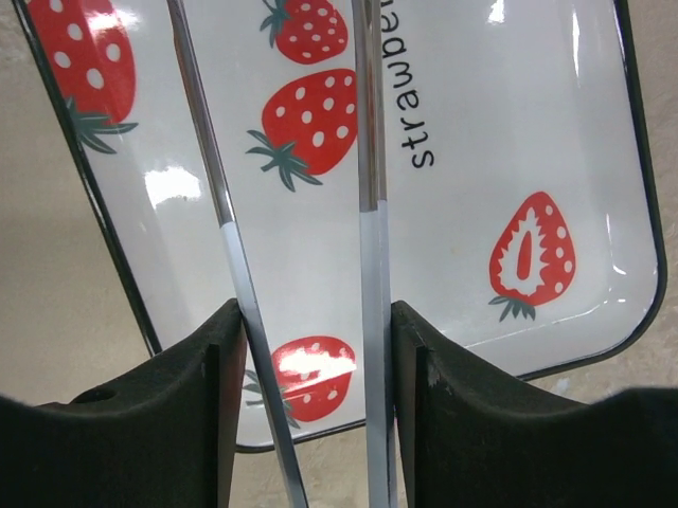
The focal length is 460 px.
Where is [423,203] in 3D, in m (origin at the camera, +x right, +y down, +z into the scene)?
(0.043, -0.026, 0.238)

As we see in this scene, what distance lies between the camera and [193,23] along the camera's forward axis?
8.56 inches

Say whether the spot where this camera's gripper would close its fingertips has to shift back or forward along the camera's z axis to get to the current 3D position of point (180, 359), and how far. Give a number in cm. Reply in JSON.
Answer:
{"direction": "back", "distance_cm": 5.6}

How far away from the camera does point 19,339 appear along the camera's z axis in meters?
0.246

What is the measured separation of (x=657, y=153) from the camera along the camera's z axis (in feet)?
0.791

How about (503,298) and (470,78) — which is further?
(503,298)

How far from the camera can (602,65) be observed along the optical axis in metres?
0.227

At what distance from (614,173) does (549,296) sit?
0.234ft

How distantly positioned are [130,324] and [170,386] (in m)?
0.191

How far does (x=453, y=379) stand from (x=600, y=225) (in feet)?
0.661

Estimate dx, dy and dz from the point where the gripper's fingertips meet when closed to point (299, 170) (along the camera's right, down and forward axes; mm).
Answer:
(-14, -60, 84)

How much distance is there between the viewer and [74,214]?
0.770ft

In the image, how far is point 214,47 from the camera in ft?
0.721

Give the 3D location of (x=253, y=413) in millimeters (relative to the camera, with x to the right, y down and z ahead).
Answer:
(-48, 89, 252)

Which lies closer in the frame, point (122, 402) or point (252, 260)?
point (122, 402)

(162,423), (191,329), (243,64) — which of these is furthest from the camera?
(191,329)

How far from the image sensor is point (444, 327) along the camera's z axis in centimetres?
25.1

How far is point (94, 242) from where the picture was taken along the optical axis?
0.238 m

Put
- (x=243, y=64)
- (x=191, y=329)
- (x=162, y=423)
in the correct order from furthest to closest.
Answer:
(x=191, y=329), (x=243, y=64), (x=162, y=423)

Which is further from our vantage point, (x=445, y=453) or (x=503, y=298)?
(x=503, y=298)

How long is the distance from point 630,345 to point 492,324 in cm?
8.4

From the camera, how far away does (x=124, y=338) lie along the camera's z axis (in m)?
0.249

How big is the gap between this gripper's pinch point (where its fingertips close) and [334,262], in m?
0.094

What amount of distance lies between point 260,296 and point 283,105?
99 mm

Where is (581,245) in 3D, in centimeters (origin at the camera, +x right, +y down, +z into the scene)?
(12.8, -0.5, 24.5)

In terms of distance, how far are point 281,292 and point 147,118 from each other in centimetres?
11.1

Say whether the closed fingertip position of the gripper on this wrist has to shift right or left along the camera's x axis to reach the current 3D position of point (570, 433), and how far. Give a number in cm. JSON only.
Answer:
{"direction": "right", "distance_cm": 2.9}
